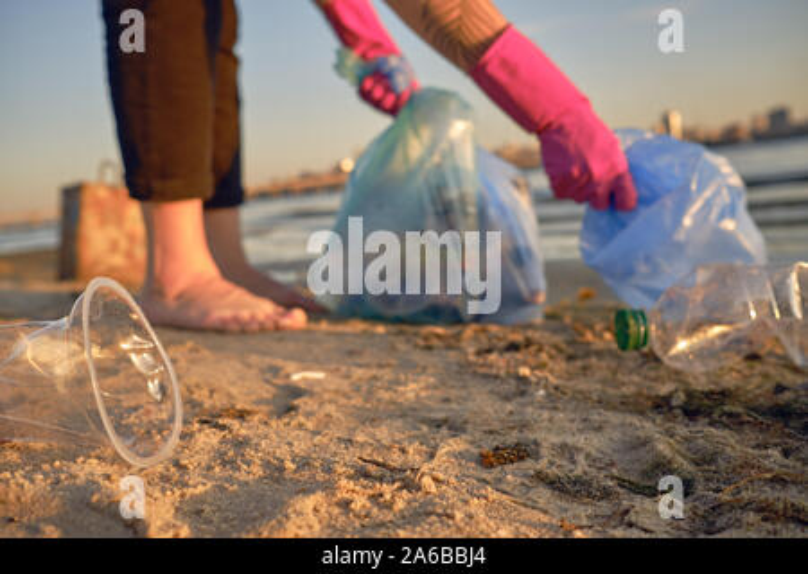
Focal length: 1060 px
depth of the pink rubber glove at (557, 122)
Roughly 140.2 centimeters.
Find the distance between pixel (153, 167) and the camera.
Roughly 144.8 centimeters.
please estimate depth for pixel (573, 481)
Roughly 102.1 centimeters.
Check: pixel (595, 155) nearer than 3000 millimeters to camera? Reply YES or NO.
YES.
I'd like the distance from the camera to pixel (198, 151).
Roughly 148.6 centimeters.
